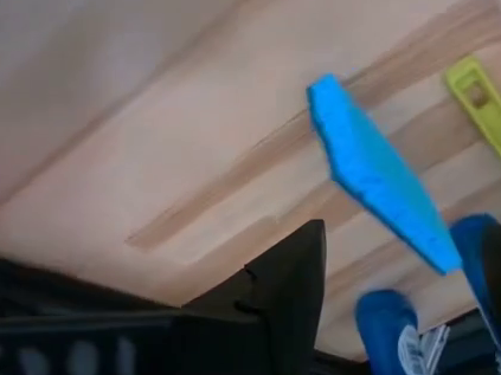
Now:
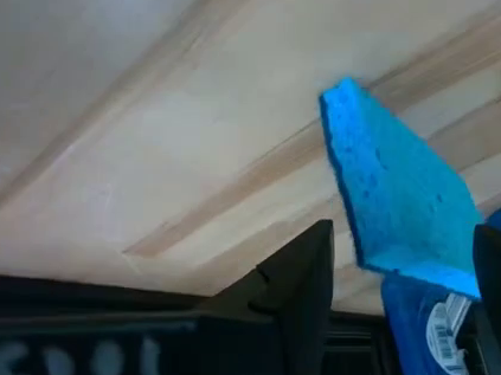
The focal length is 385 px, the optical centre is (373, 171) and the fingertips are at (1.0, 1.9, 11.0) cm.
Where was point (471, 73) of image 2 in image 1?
[419, 79]
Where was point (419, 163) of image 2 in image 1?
[391, 160]
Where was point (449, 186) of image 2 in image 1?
[416, 186]
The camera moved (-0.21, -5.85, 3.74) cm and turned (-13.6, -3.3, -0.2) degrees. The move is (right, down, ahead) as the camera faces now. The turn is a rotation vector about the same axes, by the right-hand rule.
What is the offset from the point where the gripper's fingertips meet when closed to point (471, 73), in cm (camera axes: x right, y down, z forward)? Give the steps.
In image 1: (419, 79)
Lens distortion: small
Without the rotation = (419, 79) rotated by (13.6, 3.3, 0.2) degrees = (448, -27)
Parallax in y = -27 − 73 = -100 px
Pixels from centre = -27 − 171 = -198 px
Depth = (focal length × move down − pixels from centre × move ahead) / parallax = (385 × (-5.85) − (-198) × 3.74) / (-100) = (-2252.25 − (-740.52)) / (-100) = -1511.73 / (-100) = 15.1 cm
Right of the camera = (x − centre x) × depth / focal length = (471 − 373) × 15.1 / 385 = 3.8 cm
Down from the camera = (y − centre y) × depth / focal length = (73 − 171) × 15.1 / 385 = -3.8 cm
From the fingertips = (right, down, depth) − fingertips = (3.8, -3.8, 15.1) − (1.0, 1.9, 11.0) = (2.8, -5.7, 4.1) cm
Is that point where the fingertips would close? no
